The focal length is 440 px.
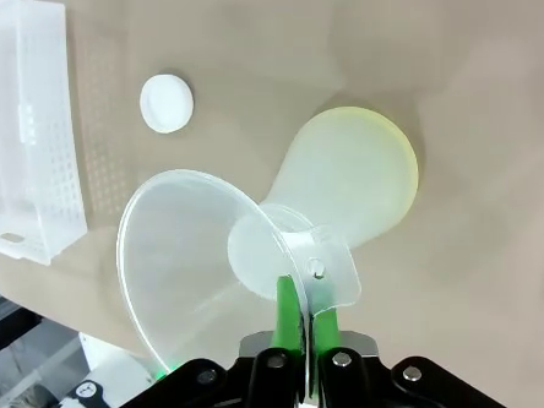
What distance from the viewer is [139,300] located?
19.0 centimetres

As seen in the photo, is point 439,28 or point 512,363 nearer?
point 439,28

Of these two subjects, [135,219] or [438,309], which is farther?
[438,309]

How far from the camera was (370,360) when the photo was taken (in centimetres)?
11.3

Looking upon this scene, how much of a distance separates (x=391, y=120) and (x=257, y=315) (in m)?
0.196

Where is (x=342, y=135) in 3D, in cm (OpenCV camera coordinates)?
(5.3, -5.2, 33.3)

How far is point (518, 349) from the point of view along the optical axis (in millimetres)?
338

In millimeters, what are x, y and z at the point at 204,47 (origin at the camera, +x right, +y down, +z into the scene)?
(-61, -136, 372)

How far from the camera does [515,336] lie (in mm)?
337

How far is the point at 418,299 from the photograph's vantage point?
14.32 inches

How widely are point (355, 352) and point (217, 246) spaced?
0.104 metres

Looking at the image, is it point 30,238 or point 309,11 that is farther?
point 30,238

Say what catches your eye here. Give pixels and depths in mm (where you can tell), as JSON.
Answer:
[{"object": "funnel", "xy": [189, 254], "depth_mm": 196}, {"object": "flask", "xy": [347, 174]}]

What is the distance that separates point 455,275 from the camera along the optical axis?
0.344 m

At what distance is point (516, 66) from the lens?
0.904ft

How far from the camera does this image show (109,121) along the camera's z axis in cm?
44.2

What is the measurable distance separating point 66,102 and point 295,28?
27.5 centimetres

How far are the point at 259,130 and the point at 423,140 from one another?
13.7 cm
